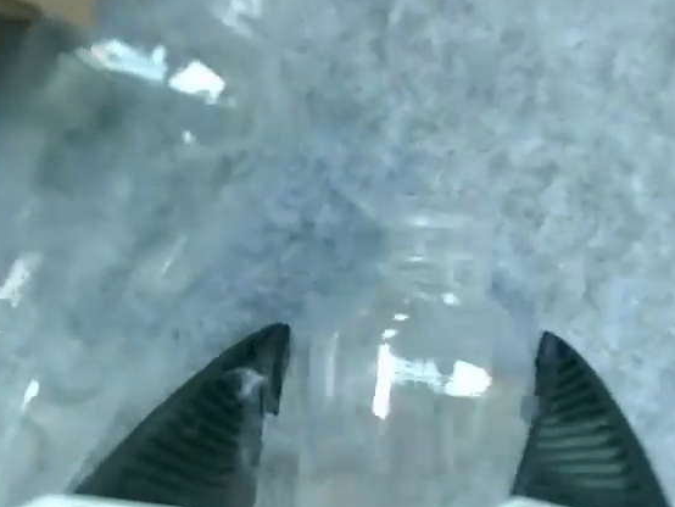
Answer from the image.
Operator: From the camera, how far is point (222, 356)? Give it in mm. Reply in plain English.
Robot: In this image, the depth of point (222, 356) is roughly 109mm.
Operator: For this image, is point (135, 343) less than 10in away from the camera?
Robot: Yes
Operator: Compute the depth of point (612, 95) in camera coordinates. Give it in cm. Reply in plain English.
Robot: The depth of point (612, 95) is 10.8cm.
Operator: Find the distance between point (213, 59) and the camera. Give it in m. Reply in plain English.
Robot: The z-distance from the camera to point (213, 59) is 0.105m.
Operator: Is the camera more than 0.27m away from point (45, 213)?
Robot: No
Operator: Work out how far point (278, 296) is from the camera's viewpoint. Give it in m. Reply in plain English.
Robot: Seen from the camera, point (278, 296) lies at a depth of 0.118m.
